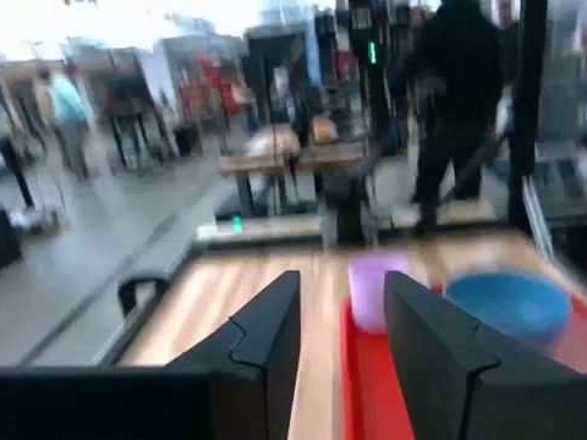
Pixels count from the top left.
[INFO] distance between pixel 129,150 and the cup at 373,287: 5.7m.
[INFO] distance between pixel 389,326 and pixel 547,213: 0.8m.
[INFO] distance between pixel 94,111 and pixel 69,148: 0.6m.
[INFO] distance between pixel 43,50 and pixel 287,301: 6.1m.
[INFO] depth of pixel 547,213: 0.8m.
